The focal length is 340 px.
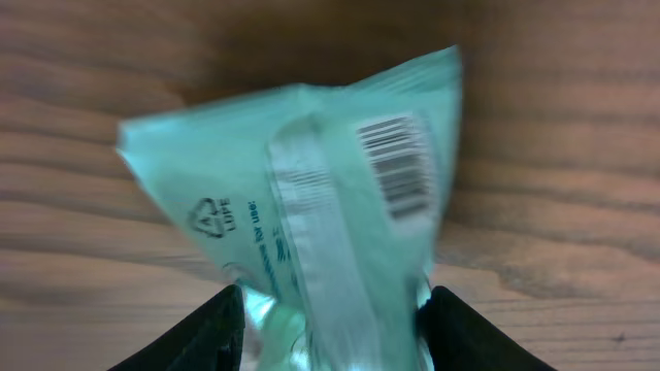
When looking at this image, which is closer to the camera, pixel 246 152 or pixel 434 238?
pixel 246 152

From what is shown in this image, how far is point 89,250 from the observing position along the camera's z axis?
0.358ft

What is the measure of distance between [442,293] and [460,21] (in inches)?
2.93

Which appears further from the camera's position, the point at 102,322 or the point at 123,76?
the point at 102,322

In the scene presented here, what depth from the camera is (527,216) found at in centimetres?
10.7

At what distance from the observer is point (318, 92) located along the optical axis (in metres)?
0.087

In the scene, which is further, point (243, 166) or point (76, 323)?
point (76, 323)

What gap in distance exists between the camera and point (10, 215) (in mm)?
106

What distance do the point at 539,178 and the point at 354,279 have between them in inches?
2.61

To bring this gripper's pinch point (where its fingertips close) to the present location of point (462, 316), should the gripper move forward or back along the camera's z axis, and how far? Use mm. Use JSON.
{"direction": "back", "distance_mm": 22}

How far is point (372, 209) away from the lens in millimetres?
91

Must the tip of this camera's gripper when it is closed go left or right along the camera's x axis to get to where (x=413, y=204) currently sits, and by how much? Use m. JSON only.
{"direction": "right", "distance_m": 0.023}

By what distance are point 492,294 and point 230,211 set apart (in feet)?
0.296

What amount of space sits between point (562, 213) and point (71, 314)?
16.9 centimetres

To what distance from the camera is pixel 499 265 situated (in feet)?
0.364

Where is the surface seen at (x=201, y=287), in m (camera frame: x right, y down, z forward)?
(-0.044, 0.034, 0.113)

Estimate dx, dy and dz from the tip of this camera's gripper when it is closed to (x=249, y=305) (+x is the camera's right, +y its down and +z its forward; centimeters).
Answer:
(-2.4, 0.2, 0.4)

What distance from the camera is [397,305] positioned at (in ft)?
0.290

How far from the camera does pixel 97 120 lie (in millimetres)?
98

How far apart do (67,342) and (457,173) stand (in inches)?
5.77

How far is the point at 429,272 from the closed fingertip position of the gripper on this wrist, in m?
0.037

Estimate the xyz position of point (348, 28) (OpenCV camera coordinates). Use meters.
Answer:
(0.004, -0.044, 0.093)

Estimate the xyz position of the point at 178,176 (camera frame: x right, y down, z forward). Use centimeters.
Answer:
(-4.2, -0.3, 9.1)

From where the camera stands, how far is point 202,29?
0.303 feet

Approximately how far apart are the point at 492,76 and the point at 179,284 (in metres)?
0.119
